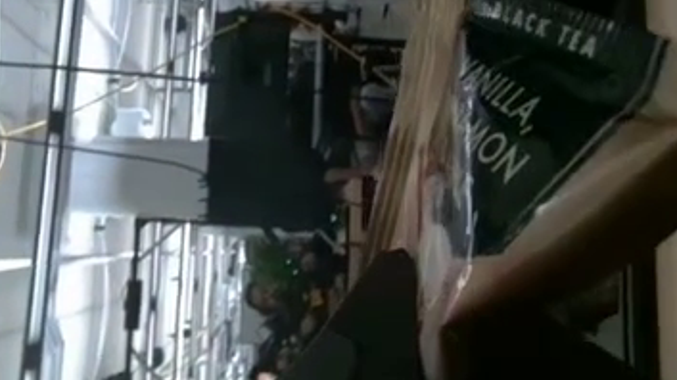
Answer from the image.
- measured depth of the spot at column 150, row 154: 348.6 cm
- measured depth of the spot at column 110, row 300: 379.7 cm
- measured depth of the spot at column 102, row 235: 377.8 cm
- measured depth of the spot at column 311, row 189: 297.5 cm
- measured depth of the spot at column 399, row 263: 9.6 cm
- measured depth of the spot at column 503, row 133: 8.2 cm
